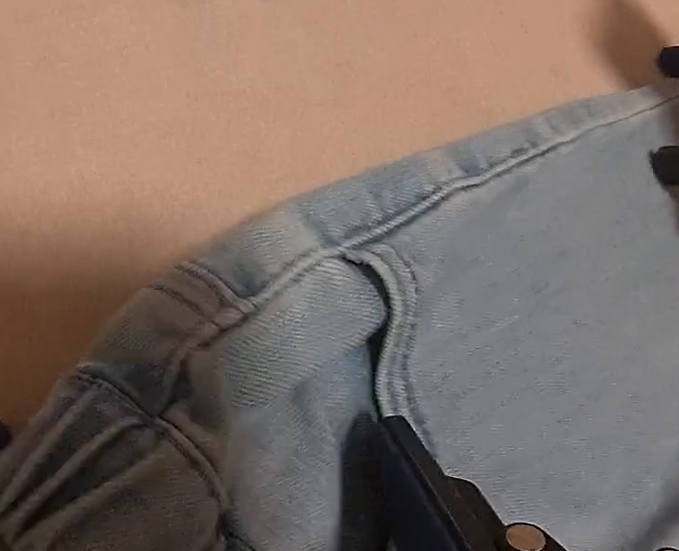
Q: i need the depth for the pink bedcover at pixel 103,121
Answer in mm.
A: Around 142 millimeters.
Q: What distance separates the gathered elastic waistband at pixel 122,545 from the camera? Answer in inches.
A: About 3 inches.
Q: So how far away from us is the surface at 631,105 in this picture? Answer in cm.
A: 20 centimeters from the camera.
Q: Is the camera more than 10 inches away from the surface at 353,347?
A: no
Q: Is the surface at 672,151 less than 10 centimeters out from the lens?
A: no
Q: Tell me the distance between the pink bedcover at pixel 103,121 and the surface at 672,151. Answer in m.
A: Close to 0.19 meters.
